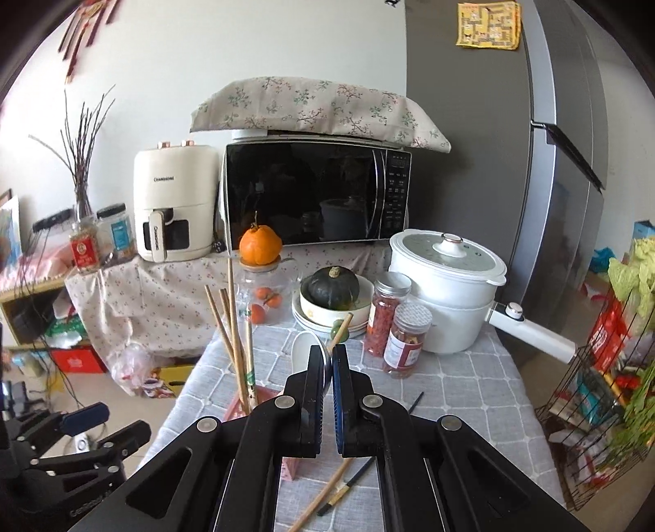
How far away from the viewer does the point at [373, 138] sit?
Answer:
0.494 m
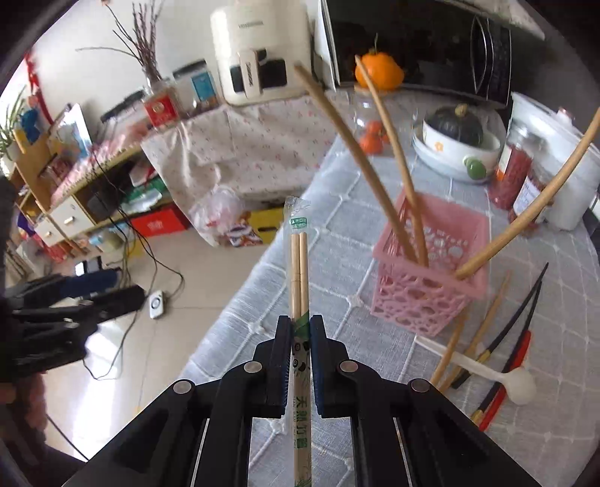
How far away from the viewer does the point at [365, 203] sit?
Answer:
0.298 m
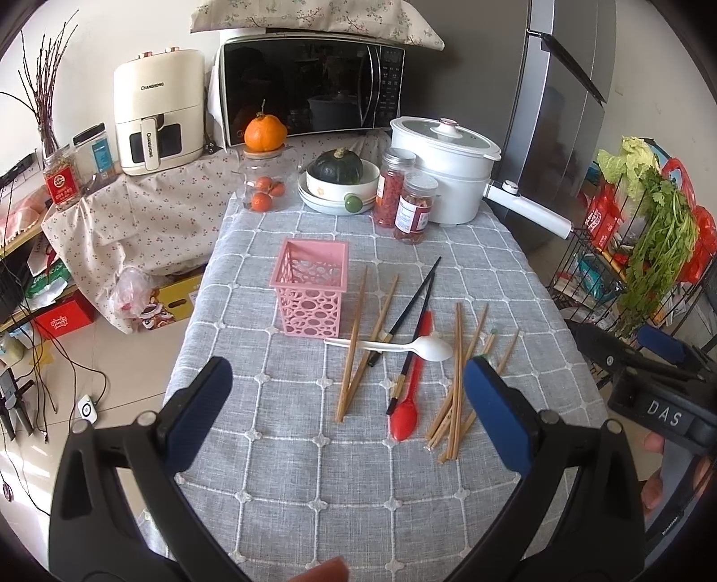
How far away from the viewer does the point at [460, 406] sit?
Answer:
0.268 m
